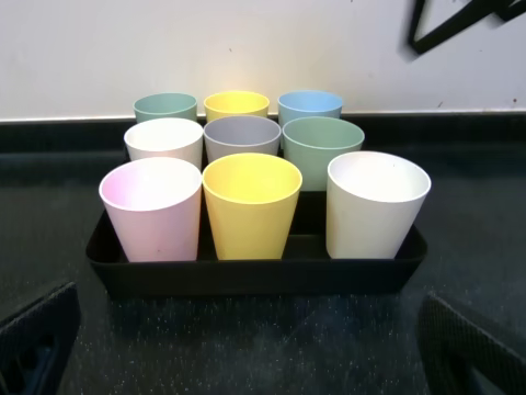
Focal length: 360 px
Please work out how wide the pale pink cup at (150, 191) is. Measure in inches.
roughly 3 in
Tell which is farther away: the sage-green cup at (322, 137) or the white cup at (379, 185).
the sage-green cup
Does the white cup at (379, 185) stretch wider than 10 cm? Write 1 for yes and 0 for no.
0
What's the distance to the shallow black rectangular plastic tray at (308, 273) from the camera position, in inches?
roughly 11 in
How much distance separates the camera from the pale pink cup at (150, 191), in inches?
roughly 12 in
